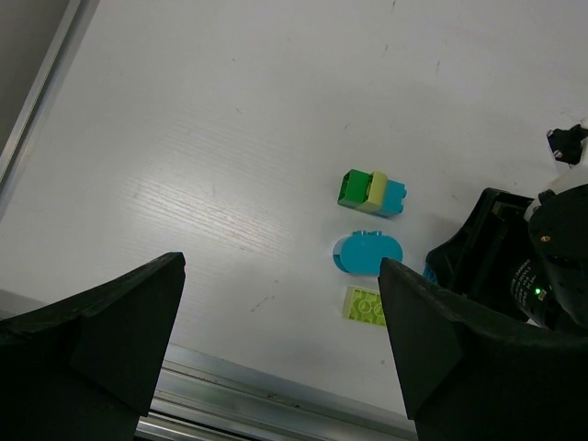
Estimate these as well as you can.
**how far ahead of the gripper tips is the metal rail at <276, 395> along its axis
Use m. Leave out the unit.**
0.014

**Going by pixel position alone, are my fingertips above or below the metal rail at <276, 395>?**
above

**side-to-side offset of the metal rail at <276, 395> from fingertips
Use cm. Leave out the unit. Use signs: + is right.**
-1.2

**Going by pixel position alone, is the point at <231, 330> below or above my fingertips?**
below

